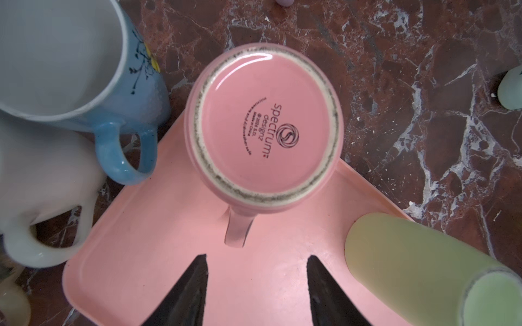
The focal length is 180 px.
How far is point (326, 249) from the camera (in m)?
0.212
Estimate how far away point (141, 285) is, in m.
0.190
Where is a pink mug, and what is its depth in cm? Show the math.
Position in the image: (263, 116)
Endpoints: (231, 49), (295, 205)
Apparent span = √((295 - 231)² + (205 - 49)²) = 169 px
True span ≈ 8.1 cm
Distance = focal length × true span / apparent span = 180 × 8.1 / 169 = 8.6 cm
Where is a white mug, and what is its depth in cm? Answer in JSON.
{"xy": [53, 177], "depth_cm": 12.3}
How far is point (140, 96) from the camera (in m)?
0.127
